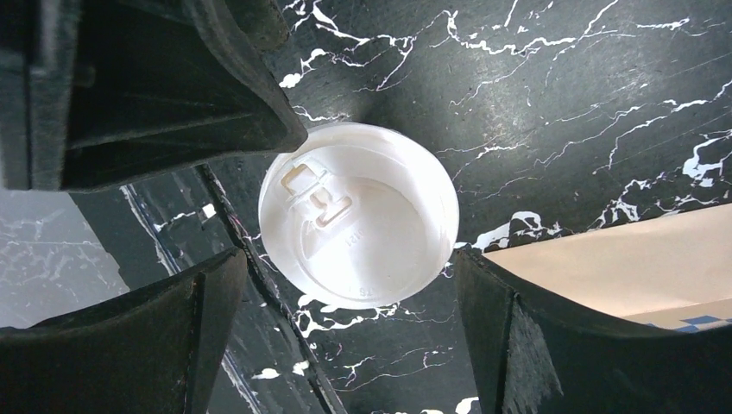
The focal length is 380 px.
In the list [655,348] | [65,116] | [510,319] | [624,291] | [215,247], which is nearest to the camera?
[655,348]

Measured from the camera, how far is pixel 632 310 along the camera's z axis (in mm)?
200

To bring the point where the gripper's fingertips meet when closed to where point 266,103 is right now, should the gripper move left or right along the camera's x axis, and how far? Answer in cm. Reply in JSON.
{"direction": "left", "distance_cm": 2.2}

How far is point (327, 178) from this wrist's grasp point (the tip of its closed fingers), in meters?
0.032

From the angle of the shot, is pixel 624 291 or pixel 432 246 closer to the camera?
pixel 432 246

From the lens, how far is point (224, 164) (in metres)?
0.288

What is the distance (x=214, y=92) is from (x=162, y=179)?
238mm

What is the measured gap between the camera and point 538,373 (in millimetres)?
79

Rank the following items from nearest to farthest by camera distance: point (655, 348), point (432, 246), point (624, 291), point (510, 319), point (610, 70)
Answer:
point (655, 348)
point (510, 319)
point (432, 246)
point (624, 291)
point (610, 70)

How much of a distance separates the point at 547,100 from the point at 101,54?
0.792 ft

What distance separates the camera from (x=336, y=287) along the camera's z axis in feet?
0.575

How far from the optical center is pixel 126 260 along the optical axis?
13.07 inches

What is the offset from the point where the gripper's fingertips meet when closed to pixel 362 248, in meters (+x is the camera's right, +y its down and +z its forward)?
(0.006, -0.001, 0.018)

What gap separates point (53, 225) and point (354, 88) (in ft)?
0.978

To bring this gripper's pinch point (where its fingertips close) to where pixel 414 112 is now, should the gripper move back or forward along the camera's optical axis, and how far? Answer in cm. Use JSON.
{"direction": "forward", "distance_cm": 10.7}

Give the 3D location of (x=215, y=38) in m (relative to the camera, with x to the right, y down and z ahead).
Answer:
(-0.031, -0.035, 0.075)

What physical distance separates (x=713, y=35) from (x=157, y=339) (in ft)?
1.030

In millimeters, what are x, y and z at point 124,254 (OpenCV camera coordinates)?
(-215, 39, 330)

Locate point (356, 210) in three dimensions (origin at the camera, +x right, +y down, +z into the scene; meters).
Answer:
(-0.004, 0.000, 0.160)

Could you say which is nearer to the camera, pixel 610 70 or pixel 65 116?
pixel 65 116

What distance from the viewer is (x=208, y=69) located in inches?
3.68

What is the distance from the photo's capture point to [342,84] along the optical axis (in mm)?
257

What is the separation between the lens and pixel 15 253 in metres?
0.349

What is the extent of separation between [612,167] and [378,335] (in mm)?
217

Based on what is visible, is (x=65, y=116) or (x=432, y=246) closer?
(x=65, y=116)

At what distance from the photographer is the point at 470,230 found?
27.7 cm

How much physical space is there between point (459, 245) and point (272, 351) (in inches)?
7.80
